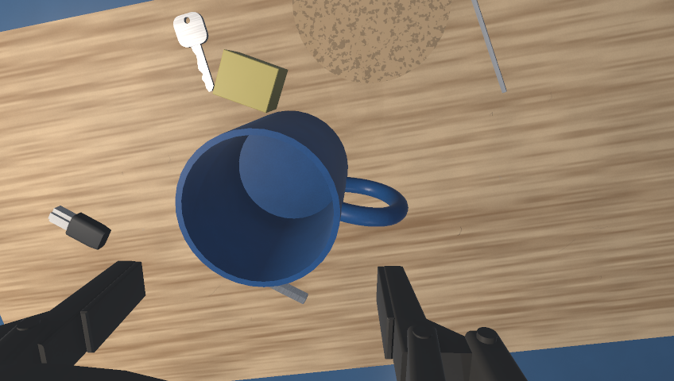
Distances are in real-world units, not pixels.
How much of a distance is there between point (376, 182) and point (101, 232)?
20.3cm

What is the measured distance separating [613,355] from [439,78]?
0.811 ft

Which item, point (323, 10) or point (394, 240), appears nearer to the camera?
point (323, 10)

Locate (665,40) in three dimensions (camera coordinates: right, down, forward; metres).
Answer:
(0.201, -0.091, 0.253)

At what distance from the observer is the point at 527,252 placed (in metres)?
0.294

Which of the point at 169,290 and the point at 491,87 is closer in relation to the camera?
the point at 491,87

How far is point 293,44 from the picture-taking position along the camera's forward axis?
0.874 ft

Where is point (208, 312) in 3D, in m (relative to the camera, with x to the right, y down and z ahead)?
(-0.101, 0.096, 0.324)

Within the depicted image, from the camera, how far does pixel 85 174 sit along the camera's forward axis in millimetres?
299

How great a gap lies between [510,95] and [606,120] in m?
0.064

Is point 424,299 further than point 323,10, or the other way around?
point 424,299

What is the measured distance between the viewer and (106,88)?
282 millimetres

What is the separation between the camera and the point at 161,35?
27.0 centimetres

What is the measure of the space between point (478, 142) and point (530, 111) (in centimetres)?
3.8

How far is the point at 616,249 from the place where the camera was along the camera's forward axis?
0.290 m

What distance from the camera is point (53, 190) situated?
0.305 m

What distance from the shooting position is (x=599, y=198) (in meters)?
0.281
